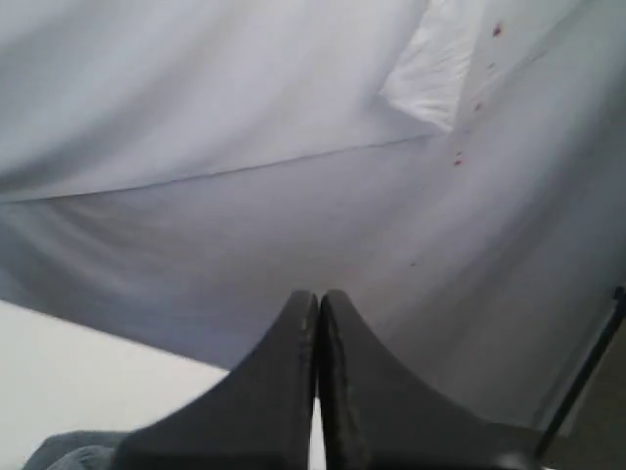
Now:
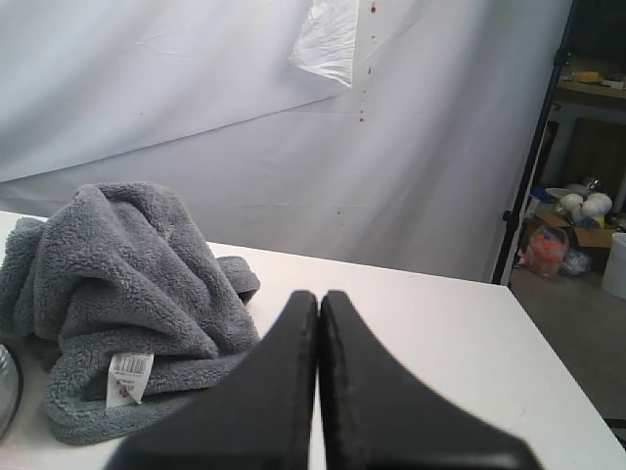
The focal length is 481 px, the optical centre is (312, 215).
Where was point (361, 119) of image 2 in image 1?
[457, 162]
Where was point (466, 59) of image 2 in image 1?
[608, 102]
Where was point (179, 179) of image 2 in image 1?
[242, 211]
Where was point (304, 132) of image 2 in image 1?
[388, 173]
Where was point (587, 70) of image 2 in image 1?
out of view
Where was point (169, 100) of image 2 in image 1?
[237, 126]
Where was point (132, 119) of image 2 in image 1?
[196, 145]
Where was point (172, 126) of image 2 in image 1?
[239, 155]
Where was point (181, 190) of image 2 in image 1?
[244, 223]
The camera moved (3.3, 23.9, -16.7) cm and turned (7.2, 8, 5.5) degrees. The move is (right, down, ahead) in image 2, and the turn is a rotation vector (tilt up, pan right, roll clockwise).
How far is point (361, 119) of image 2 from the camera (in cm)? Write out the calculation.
Same point in image 1: (457, 162)
Lens distortion: small
Without the rotation = (457, 162) rotated by (-7.2, -8, -5.5) degrees = (383, 213)
Parallax in y = 213 - 119 = 94 px
Pixels from centre = 213 - 215 = -2 px
Depth = (focal length × move down - pixels from centre × move ahead) / parallax = (481 × 23.9 - (-2) × (-16.7)) / 94 = (11495.9 - 33.4) / 94 = 11462.5 / 94 = 121.9 cm
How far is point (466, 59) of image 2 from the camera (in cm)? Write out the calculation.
Same point in image 1: (608, 102)
Lens distortion: small
Without the rotation = (608, 102) rotated by (-7.2, -8, -5.5) degrees = (509, 148)
Parallax in y = 148 - 59 = 89 px
Pixels from centre = 148 - 215 = -67 px
Depth = (focal length × move down - pixels from centre × move ahead) / parallax = (481 × 23.9 - (-67) × (-16.7)) / 89 = (11495.9 - 1118.9) / 89 = 10377 / 89 = 116.6 cm
